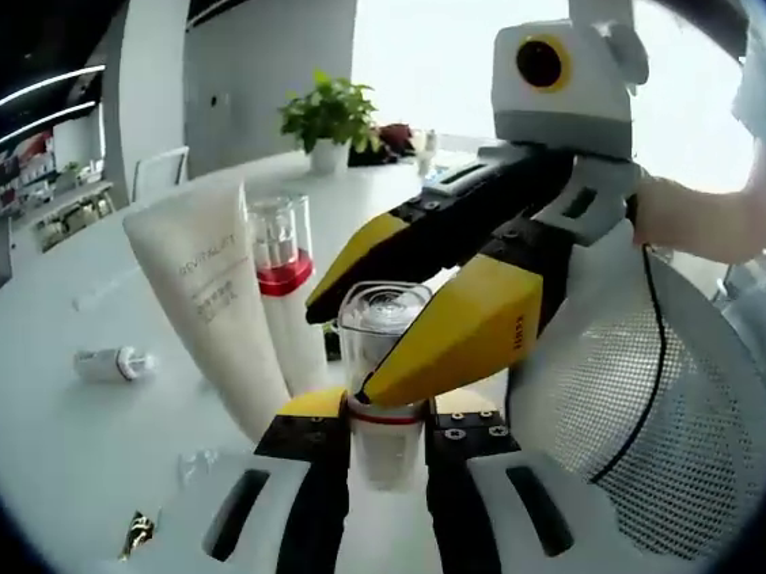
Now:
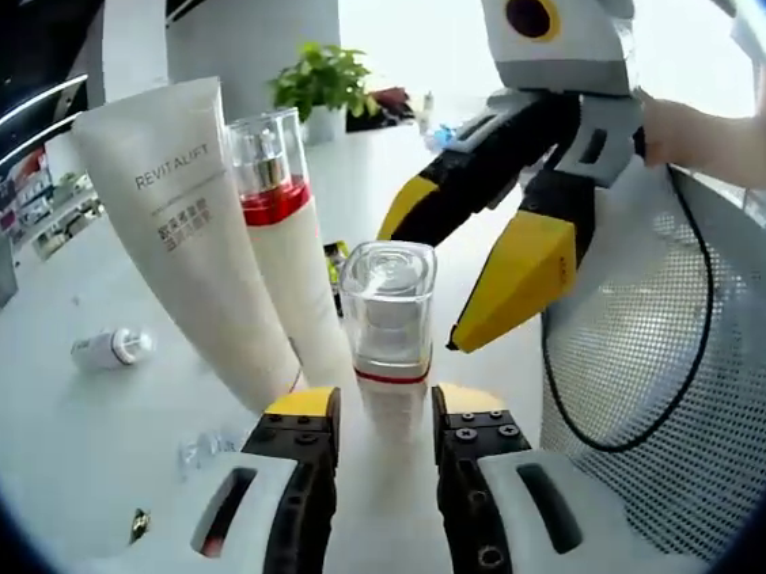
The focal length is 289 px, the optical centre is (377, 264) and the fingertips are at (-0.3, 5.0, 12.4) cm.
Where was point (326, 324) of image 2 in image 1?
[317, 375]
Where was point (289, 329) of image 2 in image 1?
[286, 375]
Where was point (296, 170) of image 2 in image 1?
[303, 246]
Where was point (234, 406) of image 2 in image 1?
[233, 430]
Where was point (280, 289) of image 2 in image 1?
[282, 345]
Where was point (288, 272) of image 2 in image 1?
[289, 330]
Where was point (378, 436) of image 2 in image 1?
[372, 481]
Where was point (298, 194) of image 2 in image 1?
[303, 271]
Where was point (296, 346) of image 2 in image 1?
[290, 389]
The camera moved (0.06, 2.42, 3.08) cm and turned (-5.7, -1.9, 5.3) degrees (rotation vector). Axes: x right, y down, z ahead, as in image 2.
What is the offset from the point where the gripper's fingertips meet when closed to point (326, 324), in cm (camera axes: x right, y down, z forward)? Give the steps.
Match in image 1: (317, 375)
Lens distortion: too large to triangulate
Depth ≈ 17.2 cm
Right of the camera = (x - centre x) * depth / focal length = (326 - 377) * 17.2 / 289 = -3.0 cm
Down from the camera = (y - centre y) * depth / focal length = (324 - 264) * 17.2 / 289 = 3.6 cm
From the fingertips = (right, down, depth) - fingertips = (-3.0, 3.6, 17.2) - (-0.3, 5.0, 12.4) = (-2.7, -1.4, 4.8) cm
If I closed now, would that point be between the fingertips? no
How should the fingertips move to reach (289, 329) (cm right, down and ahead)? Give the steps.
Match in image 1: (286, 375)
Lens distortion: too large to triangulate
Depth ≈ 15.4 cm
Right of the camera ≈ -4.9 cm
Down from the camera ≈ 3.6 cm
From the fingertips = (right, down, depth) - fingertips = (-4.9, 3.6, 15.4) - (-0.3, 5.0, 12.4) = (-4.6, -1.4, 3.0) cm
If I closed now, would that point be between the fingertips? no
